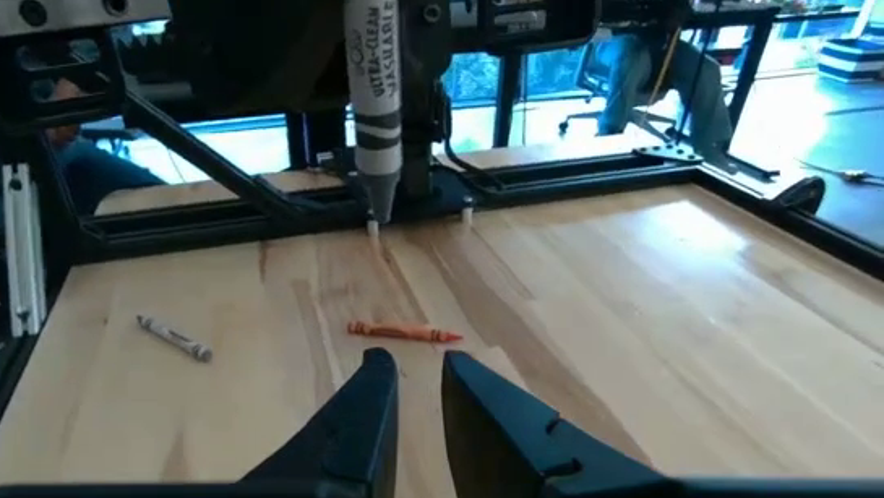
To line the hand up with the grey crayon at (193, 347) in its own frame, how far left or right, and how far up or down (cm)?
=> left by 15.2, down by 13.5
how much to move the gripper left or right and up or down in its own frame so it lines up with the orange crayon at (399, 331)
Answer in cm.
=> right by 0.8, down by 13.0
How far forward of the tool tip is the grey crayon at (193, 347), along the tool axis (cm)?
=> 26.7
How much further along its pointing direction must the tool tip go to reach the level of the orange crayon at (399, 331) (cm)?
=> 28.6
